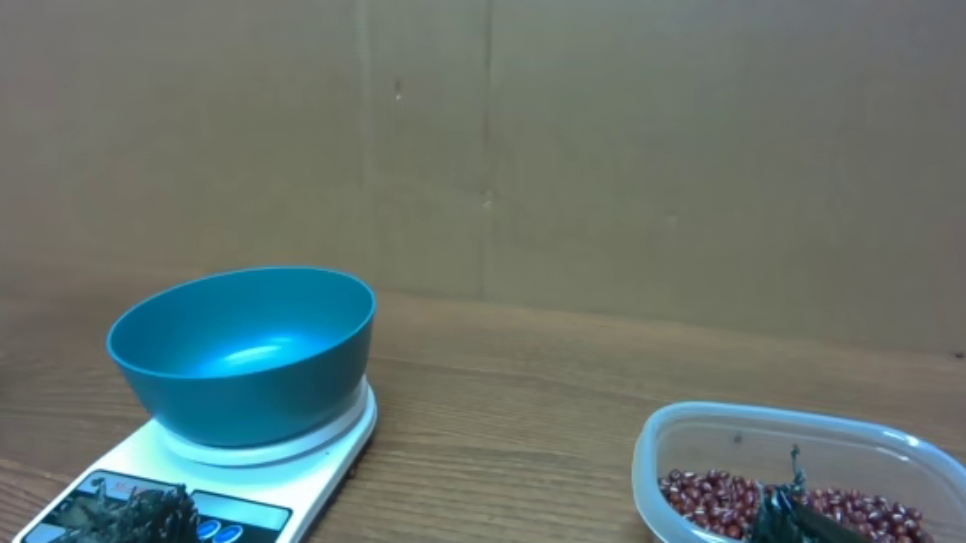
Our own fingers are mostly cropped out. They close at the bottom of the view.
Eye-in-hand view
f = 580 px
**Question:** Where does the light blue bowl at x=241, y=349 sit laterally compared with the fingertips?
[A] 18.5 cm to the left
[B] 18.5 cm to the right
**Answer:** [A]

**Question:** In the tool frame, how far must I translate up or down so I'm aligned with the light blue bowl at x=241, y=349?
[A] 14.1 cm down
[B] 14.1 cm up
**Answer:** [A]

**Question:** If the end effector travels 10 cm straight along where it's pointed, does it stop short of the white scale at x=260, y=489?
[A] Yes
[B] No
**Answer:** [A]

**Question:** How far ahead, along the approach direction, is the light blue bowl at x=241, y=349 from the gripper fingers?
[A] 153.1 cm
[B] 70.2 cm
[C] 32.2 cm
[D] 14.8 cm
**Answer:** [C]

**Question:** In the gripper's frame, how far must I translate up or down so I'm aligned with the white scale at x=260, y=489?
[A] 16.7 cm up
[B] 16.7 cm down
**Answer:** [B]

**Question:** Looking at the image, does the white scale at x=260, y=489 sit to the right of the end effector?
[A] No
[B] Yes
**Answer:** [A]

